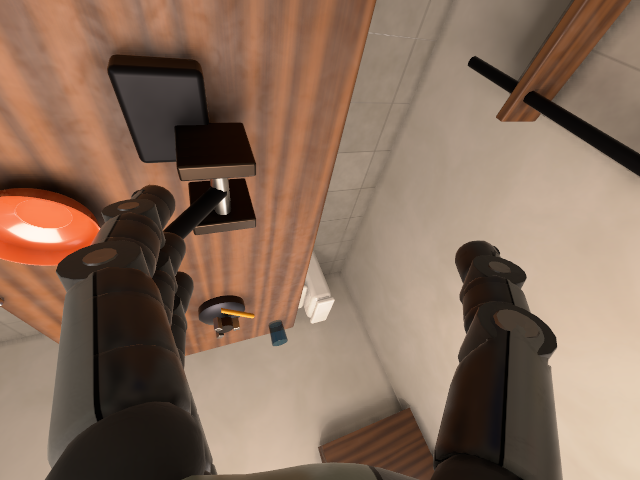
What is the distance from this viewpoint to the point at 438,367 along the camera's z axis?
1.665 metres

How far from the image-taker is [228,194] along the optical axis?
0.430 m

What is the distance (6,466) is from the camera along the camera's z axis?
1.577m

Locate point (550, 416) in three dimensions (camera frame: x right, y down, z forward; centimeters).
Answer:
(5.2, 4.0, 6.3)

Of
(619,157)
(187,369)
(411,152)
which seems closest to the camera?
(619,157)

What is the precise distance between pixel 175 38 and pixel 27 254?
0.461 meters

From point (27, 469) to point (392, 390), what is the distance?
92.24 inches

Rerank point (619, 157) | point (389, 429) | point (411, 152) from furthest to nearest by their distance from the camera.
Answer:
point (389, 429) → point (411, 152) → point (619, 157)

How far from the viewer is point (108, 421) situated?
0.037 metres

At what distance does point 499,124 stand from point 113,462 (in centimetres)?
139.6

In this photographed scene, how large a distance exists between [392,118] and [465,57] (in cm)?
45.6

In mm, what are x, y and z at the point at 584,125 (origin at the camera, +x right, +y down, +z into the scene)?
(669, -290, 698)

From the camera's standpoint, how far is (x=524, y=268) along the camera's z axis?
1.100 m

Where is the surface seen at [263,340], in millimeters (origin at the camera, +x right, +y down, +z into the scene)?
(-466, 828, 2273)

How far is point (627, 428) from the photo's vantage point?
87.5 cm

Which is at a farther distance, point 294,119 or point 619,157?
point 619,157

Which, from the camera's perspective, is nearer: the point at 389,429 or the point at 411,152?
the point at 411,152

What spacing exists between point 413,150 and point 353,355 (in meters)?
1.680

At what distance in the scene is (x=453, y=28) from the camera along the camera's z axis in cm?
123.3

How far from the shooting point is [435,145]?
1429mm

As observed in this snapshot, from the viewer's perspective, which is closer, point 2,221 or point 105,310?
point 105,310

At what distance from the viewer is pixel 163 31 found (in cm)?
35.6

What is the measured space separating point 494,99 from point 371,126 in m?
0.631
